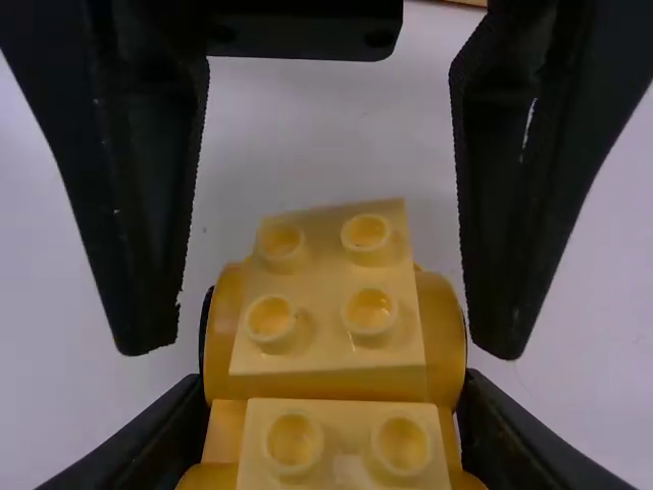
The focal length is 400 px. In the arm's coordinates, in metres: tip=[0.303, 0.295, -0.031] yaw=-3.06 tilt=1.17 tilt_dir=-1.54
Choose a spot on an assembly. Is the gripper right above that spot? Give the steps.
Assembly: pixel (332, 305)
Spot straight below the gripper: (330, 396)
Offset right in the image ≈ -0.004 m
Offset up in the image ≈ 0.004 m
Image right, in the arm's axes = (cos(yaw), sin(yaw)) = (cos(-3.06), sin(-3.06)) = (-0.997, -0.082)
Image up, in the arm's axes = (-sin(yaw), cos(yaw)) = (0.082, -0.997)
Move = offset right * image right + offset up * image up = -0.004 * (-0.997, -0.082) + 0.004 * (0.082, -0.997) = (0.004, -0.004) m
Target = tip + move = (0.303, 0.295) + (0.004, -0.004) = (0.307, 0.291) m
Distance to move = sqrt(0.004^2 + (-0.004)^2) = 0.006 m
Lined up (within 0.02 m)? 0.006 < 0.02, so yes
